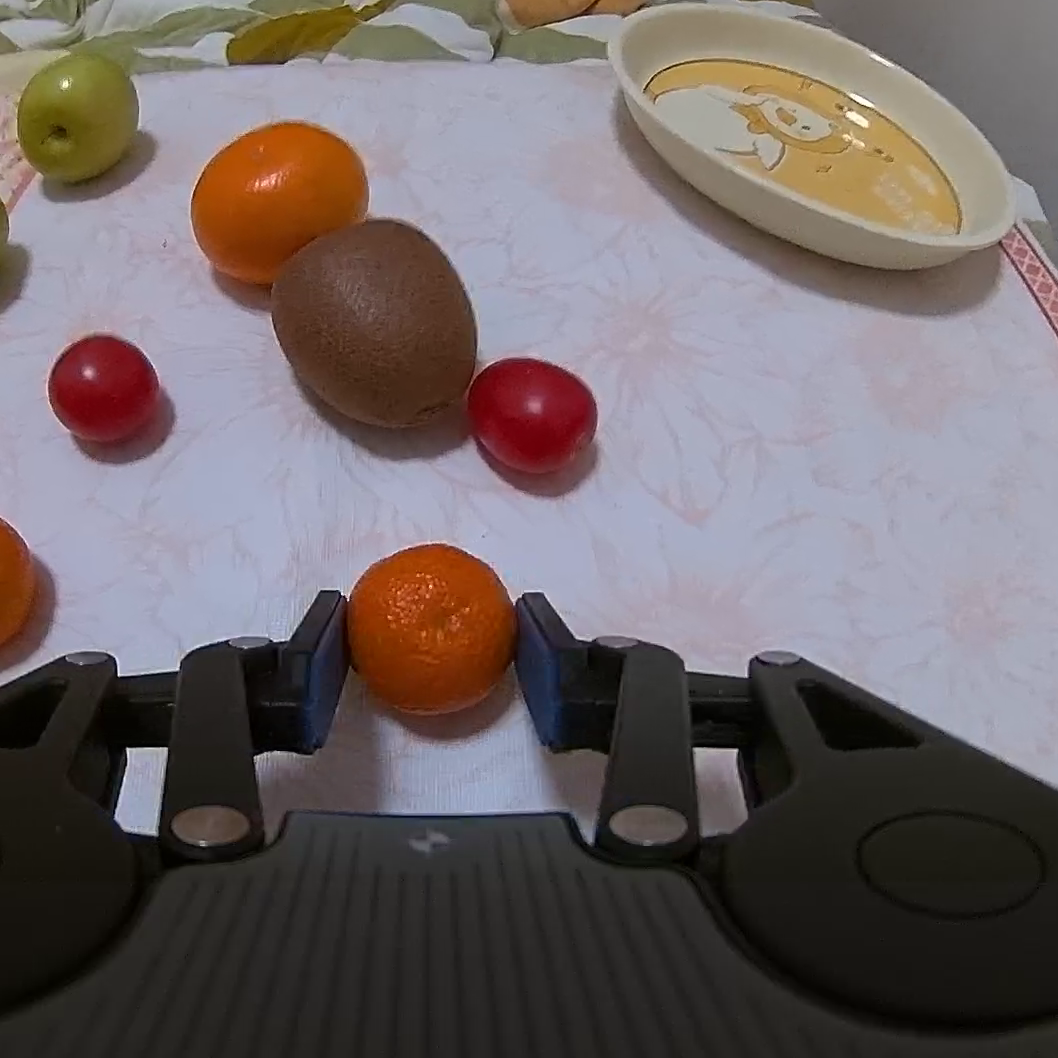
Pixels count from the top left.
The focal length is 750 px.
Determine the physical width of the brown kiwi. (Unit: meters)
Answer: 0.051 m
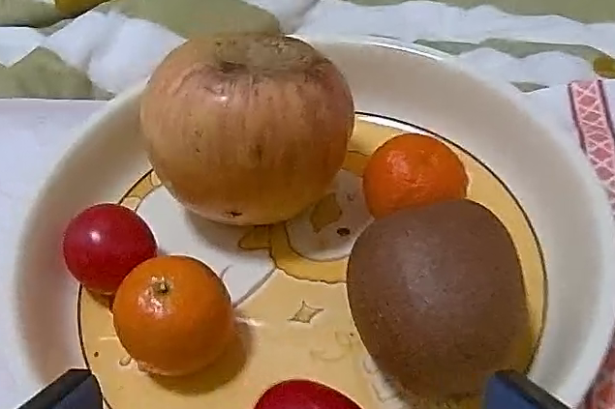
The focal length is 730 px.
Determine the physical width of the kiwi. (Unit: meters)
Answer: 0.051 m
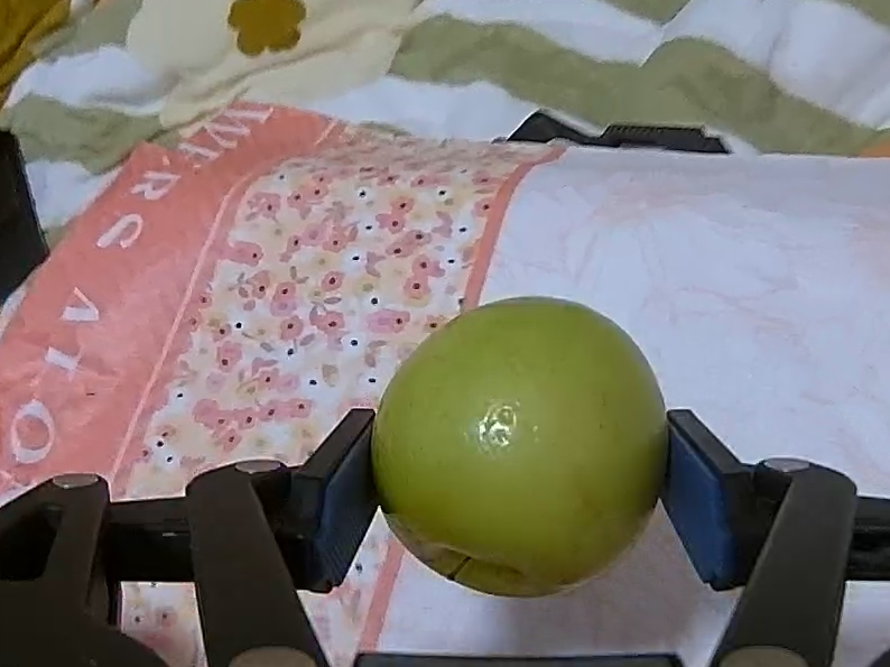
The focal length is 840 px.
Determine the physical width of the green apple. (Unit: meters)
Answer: 0.045 m
